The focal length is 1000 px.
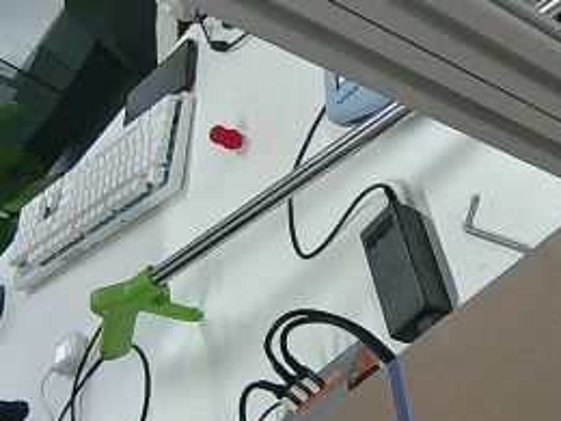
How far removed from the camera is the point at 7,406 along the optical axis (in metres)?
0.96

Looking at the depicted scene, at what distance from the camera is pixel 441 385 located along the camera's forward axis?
615 mm

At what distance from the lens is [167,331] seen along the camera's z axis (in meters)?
1.09

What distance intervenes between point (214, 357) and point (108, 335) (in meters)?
0.11

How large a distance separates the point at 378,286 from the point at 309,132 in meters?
0.24

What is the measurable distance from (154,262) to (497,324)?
64.0 cm

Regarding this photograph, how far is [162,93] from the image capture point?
125.7cm

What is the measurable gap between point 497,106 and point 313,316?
1.131ft

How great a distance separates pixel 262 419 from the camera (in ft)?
2.91

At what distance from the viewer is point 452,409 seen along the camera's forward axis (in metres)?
0.60

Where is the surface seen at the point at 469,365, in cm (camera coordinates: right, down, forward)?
(11.3, 9.4, 59.8)

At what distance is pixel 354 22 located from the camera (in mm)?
392

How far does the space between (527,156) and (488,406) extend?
0.574ft

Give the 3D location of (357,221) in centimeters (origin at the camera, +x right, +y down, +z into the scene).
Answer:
(6.6, 0.9, 86.5)

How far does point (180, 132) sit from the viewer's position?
1.17m

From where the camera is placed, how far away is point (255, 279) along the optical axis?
3.210 ft

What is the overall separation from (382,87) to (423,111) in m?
0.03

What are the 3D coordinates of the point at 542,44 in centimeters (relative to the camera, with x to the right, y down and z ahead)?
(11.1, -7.1, 41.5)
